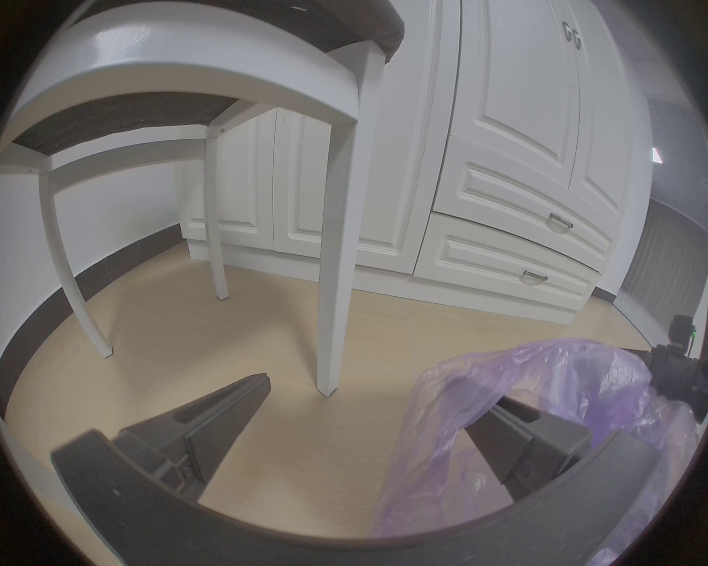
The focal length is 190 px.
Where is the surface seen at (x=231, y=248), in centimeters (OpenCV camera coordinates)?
(-39.9, -11.6, 55.2)

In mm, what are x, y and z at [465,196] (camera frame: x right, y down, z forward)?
(265, -210, 389)

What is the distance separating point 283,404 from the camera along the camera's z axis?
0.834 feet

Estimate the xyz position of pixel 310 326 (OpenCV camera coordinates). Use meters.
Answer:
(-0.097, 0.094, 0.416)

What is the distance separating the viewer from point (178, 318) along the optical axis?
351mm

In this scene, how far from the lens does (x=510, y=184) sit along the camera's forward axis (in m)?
0.35

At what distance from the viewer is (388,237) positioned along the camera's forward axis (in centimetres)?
47.3

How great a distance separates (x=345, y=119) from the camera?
0.344ft

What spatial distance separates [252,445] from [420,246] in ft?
1.74

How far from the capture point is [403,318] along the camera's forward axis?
0.48 metres

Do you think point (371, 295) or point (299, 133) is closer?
point (299, 133)

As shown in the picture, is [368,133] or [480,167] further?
[480,167]

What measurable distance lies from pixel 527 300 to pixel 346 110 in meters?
0.74

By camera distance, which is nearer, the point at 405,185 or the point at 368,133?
the point at 368,133

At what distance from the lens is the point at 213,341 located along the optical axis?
32.8 cm

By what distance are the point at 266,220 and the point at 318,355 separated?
1.358 ft

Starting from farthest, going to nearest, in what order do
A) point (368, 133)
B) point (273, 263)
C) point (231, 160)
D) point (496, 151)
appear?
point (273, 263) → point (231, 160) → point (496, 151) → point (368, 133)

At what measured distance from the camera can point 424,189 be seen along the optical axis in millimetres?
401

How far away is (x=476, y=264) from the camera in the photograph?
47.5 centimetres

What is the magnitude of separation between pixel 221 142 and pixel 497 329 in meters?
0.95

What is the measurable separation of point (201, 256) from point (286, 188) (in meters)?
0.44

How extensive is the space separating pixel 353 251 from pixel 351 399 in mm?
243

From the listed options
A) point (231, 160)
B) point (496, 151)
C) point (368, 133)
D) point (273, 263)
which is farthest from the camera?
point (273, 263)
